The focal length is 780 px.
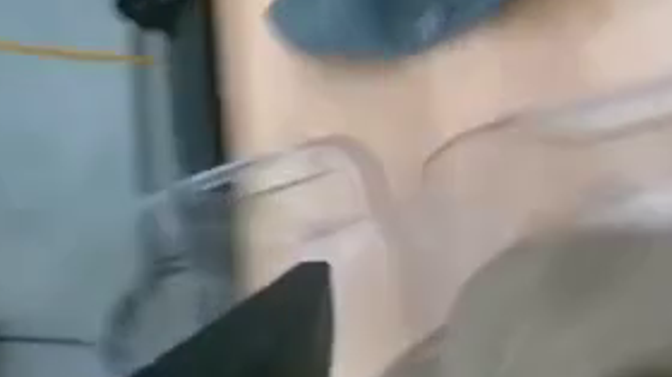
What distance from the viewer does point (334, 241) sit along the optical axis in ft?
1.517

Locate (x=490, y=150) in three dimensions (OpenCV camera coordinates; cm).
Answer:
(8.2, -2.0, 40.1)

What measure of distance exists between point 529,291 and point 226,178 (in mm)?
348

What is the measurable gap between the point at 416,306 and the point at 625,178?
0.132 meters

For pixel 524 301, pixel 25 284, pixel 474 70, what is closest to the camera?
pixel 524 301

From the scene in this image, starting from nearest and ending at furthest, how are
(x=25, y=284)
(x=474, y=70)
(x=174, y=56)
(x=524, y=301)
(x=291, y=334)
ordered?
(x=291, y=334) → (x=524, y=301) → (x=474, y=70) → (x=174, y=56) → (x=25, y=284)

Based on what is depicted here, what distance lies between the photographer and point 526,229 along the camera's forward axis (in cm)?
38.1

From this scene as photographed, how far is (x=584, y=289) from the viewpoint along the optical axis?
0.641ft

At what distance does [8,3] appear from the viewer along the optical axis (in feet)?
8.709

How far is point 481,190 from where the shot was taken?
402 mm

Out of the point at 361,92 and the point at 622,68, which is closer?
the point at 622,68

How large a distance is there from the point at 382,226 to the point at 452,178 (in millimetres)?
52

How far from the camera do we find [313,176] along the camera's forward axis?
48.1 cm

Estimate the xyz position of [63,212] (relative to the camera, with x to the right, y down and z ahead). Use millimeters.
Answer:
(-745, 64, 2262)

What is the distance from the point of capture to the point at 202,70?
54.4 centimetres

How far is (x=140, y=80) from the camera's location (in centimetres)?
211.7

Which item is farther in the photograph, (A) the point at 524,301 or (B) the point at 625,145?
(B) the point at 625,145

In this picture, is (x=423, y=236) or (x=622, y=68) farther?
(x=423, y=236)

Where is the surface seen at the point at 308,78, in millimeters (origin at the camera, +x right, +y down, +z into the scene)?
(-16, -70, 496)

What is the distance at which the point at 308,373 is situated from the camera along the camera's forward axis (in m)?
0.094

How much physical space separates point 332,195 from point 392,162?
0.047 meters

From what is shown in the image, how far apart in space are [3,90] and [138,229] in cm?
89.0

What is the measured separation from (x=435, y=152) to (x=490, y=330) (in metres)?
0.230
